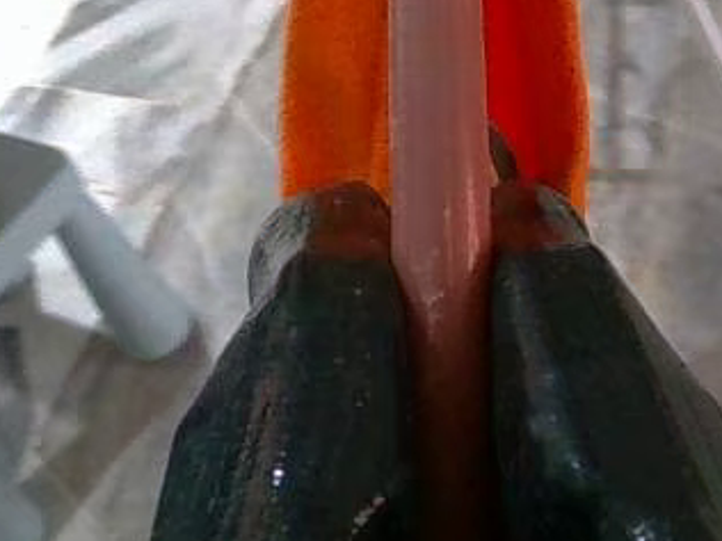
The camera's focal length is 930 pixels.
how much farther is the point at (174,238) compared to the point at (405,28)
That's about 103.5cm.
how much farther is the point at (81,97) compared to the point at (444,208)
That's about 124.7cm.
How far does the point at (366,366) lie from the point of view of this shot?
The point at (366,366) sits about 6.4cm away.
